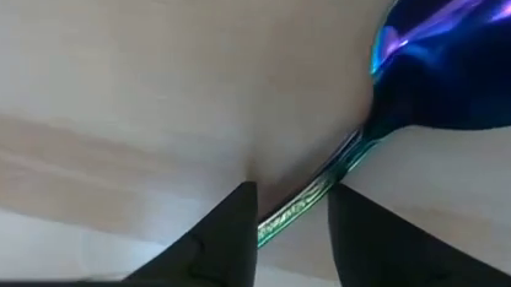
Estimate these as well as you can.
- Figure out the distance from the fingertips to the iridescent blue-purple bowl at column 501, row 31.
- Approximately 2.4 in.
